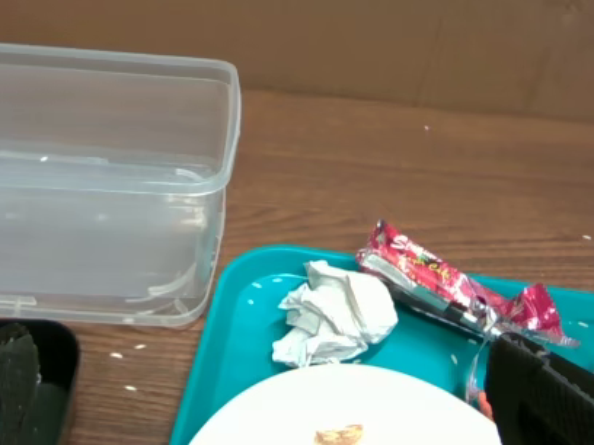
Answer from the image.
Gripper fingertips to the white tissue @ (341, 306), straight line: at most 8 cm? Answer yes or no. no
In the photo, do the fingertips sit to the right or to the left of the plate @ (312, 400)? left
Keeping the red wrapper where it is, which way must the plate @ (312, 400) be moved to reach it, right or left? right
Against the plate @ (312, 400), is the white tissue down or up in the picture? up
